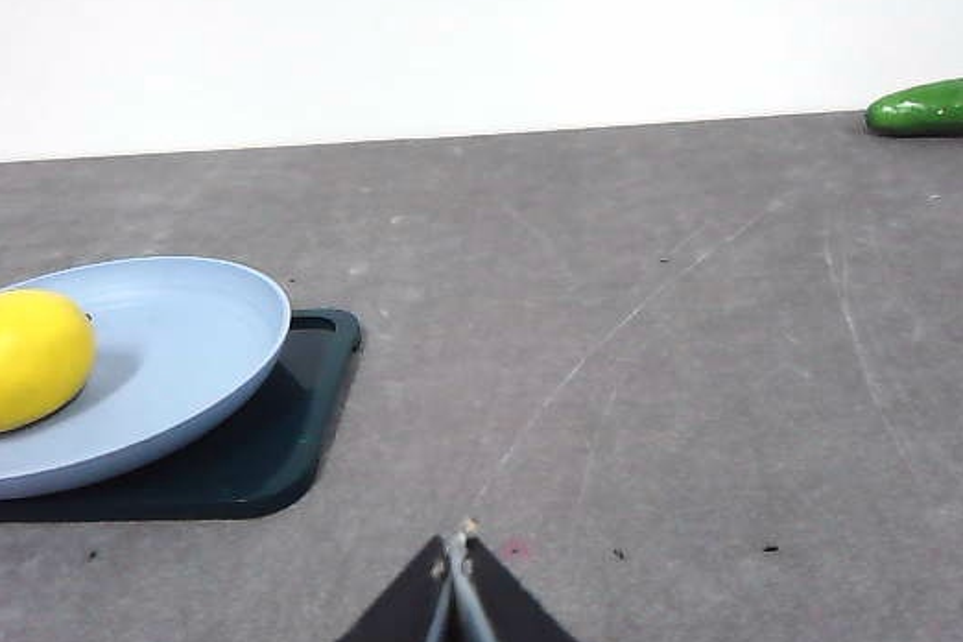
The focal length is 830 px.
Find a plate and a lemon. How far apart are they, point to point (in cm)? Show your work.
Plate: pixel (190, 331), depth: about 43.2 cm
Lemon: pixel (6, 358), depth: about 34.6 cm
Offset across the image: about 5.2 cm
Depth offset = 43.2 - 34.6 = 8.6 cm
Distance = sqrt(offset across the image^2 + depth offset^2) = sqrt(5.2^2 + 8.6^2) = 10.0 cm
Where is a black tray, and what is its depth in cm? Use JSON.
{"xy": [257, 463], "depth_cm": 34.9}
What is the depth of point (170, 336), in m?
0.43
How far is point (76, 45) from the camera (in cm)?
72.4
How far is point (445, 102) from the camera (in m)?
0.74
